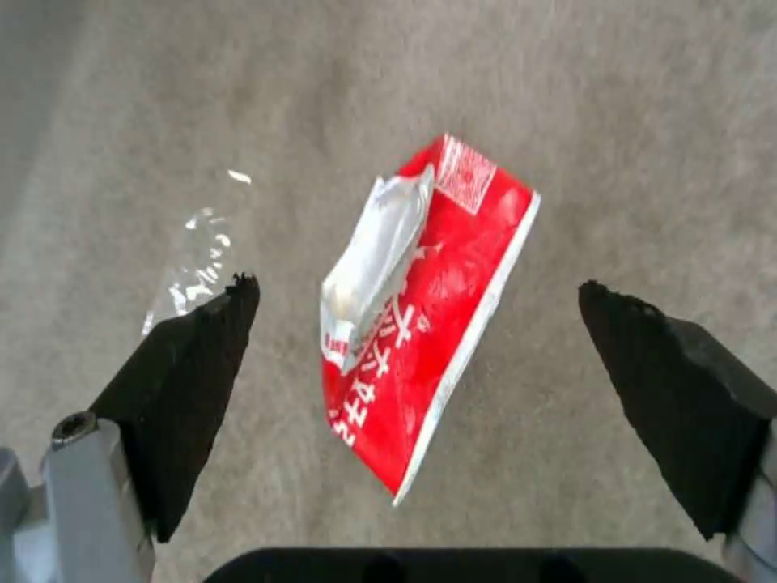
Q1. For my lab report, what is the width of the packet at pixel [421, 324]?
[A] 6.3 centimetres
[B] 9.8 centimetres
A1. B

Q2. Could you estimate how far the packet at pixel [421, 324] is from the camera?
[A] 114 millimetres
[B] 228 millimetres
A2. B

